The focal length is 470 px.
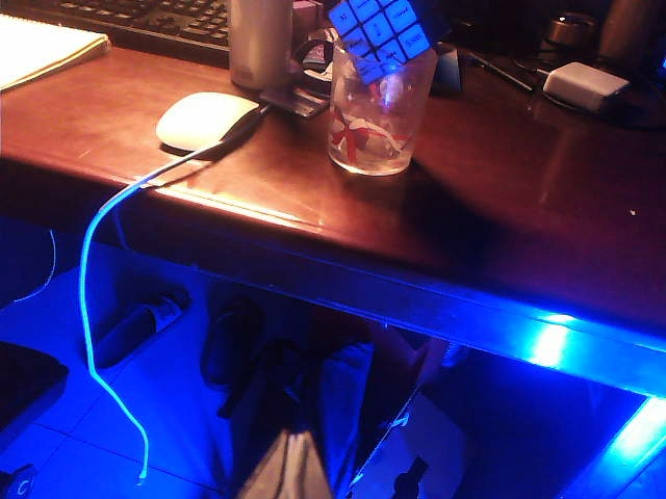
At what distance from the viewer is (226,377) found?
1.151m

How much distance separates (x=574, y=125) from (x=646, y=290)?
10.85 inches

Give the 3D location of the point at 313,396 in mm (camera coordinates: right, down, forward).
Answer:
(-44, 228, 736)

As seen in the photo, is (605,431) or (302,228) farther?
(605,431)

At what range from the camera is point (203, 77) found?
1.711 ft

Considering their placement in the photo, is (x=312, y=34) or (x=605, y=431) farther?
(x=312, y=34)

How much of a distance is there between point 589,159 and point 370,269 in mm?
282

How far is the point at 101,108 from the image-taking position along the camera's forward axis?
433mm

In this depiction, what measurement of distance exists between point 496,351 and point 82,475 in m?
0.956

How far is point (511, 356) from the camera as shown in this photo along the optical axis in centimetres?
32.8

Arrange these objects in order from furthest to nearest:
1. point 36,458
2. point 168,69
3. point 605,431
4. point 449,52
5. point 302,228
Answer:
point 36,458 > point 449,52 > point 168,69 > point 605,431 > point 302,228

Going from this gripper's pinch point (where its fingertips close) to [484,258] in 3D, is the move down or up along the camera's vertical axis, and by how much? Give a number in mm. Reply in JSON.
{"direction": "up", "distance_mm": 33}

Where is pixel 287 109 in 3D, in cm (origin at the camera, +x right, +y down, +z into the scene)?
(-5.4, -14.1, 47.3)

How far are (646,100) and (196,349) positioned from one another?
1.083 meters

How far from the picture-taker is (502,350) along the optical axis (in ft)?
1.074

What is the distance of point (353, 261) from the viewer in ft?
1.053

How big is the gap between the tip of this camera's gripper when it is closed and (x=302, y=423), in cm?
64.3

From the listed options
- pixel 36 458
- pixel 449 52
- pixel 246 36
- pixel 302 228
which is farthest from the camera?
pixel 36 458

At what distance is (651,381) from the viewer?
306 millimetres

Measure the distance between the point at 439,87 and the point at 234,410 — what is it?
0.861 m

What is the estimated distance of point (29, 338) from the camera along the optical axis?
1.187 meters

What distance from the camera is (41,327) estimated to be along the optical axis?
1213 mm

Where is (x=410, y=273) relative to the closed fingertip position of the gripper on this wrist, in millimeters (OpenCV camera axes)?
(55, -22, 220)

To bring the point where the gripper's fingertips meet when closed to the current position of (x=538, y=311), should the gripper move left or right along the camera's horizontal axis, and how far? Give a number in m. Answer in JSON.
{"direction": "right", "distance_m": 0.134}

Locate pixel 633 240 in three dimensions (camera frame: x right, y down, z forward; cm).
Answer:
(22.1, -0.8, 36.0)

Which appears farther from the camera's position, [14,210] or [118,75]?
[118,75]

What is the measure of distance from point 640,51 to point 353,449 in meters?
0.678
